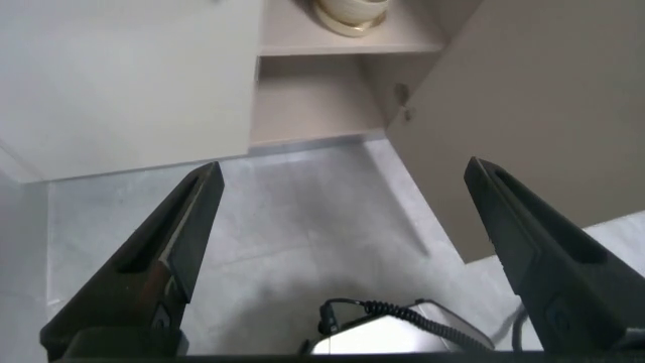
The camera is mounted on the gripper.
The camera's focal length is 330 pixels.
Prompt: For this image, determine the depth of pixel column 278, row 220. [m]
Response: 0.803

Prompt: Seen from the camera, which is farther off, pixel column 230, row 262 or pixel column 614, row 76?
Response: pixel column 230, row 262

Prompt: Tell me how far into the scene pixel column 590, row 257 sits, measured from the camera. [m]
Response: 0.080

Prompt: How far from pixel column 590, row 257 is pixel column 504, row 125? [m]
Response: 0.558

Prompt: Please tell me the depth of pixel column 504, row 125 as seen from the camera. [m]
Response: 0.564

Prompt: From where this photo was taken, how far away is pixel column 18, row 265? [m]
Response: 0.553

